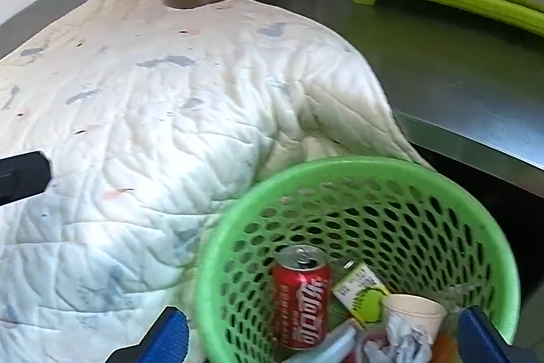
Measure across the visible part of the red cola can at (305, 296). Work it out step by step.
Real size: about 6.2 cm
Opposite edges: (273, 298), (331, 296)
Size in the image = sqrt((331 - 273)^2 + (298 - 296)^2) = 58 px
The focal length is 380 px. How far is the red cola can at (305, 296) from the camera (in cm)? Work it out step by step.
Distance from the camera = focal length * real size / size in the image = 380 * 6.2 / 58 = 40.6 cm
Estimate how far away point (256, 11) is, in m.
0.495
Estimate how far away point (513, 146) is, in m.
0.295
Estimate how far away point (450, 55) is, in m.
0.394
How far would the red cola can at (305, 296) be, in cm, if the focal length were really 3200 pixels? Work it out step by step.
Distance from the camera = focal length * real size / size in the image = 3200 * 6.2 / 58 = 342.1 cm
